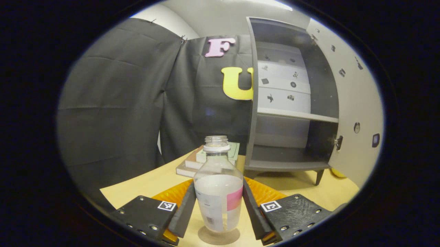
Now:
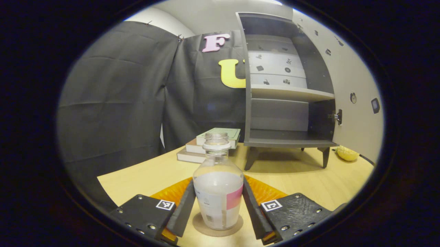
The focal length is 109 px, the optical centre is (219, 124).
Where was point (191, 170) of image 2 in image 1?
hidden
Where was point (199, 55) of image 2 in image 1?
[202, 59]
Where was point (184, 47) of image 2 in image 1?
[186, 49]
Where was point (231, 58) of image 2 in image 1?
[235, 66]
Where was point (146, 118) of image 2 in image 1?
[143, 124]
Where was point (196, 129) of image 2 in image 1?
[195, 139]
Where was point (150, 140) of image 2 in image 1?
[147, 147]
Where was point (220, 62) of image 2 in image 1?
[223, 70]
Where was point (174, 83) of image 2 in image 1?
[173, 89]
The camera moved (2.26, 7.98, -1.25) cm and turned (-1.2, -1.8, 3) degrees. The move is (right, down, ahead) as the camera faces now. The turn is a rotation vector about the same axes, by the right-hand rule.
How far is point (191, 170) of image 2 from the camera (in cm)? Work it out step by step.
Match in image 1: hidden, so can't triangulate
Depth ≈ 39.6 cm
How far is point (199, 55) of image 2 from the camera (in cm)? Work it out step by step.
Match in image 1: (202, 59)
Lens distortion: too large to triangulate
Depth ≈ 85.4 cm
